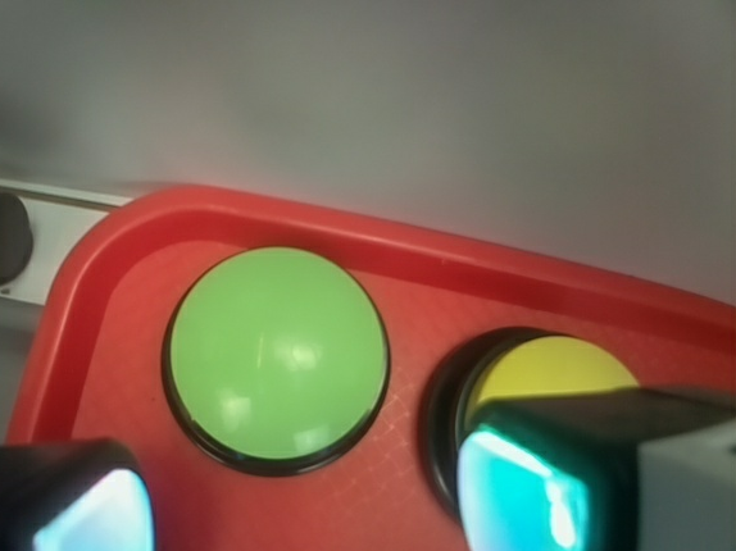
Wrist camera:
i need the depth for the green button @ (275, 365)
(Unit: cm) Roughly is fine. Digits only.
13
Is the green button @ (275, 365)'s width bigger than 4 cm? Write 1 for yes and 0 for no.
1
